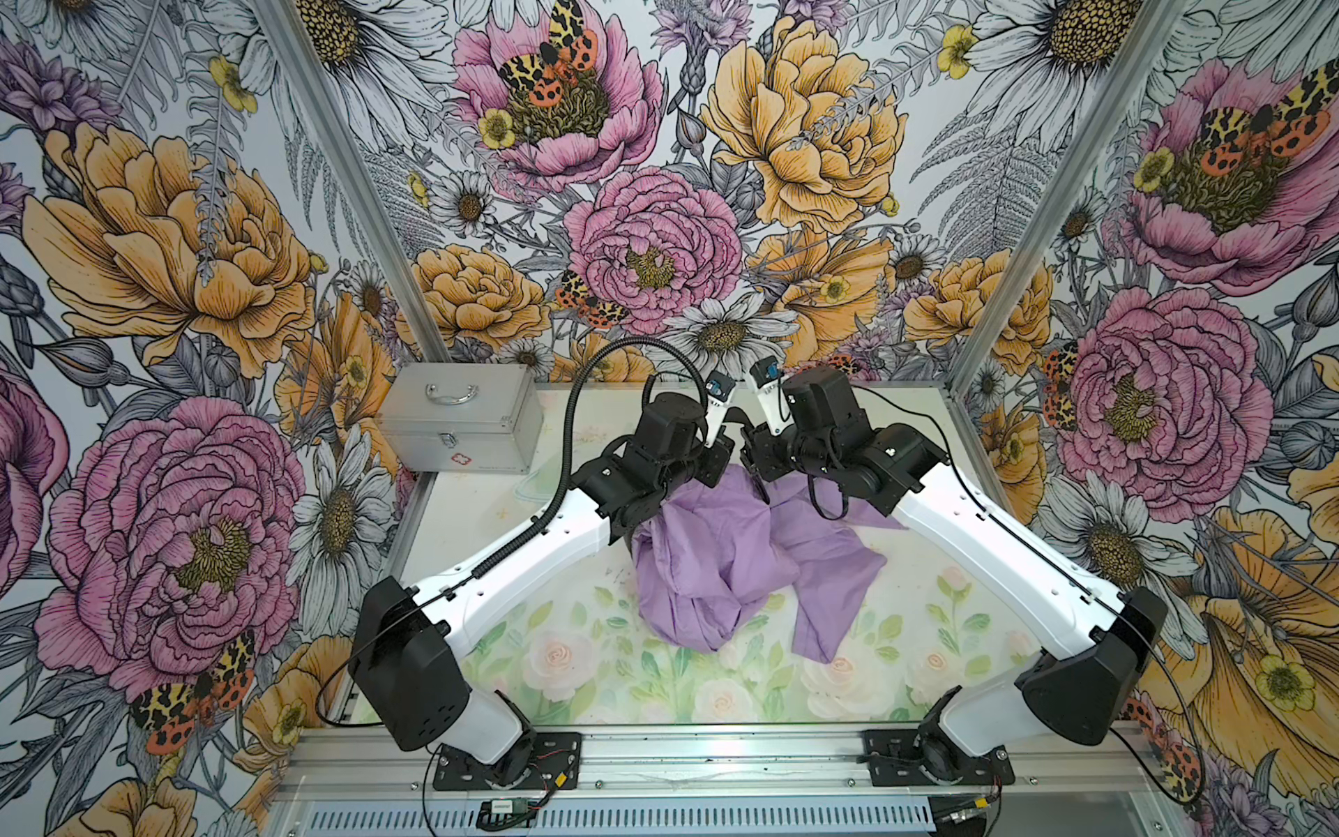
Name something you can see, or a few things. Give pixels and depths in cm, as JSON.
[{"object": "silver metal case", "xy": [461, 417], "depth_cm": 97.0}]
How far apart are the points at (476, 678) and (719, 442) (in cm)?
54.5
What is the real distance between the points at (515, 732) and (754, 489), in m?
0.470
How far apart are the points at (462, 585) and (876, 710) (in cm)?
66.3
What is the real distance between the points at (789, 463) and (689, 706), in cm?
43.0
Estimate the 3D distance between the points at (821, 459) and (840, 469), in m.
0.046
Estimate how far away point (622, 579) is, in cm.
93.6
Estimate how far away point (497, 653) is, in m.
0.857
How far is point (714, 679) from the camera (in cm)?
83.3
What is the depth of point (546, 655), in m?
0.853
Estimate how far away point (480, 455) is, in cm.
103.6
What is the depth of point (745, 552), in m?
0.846
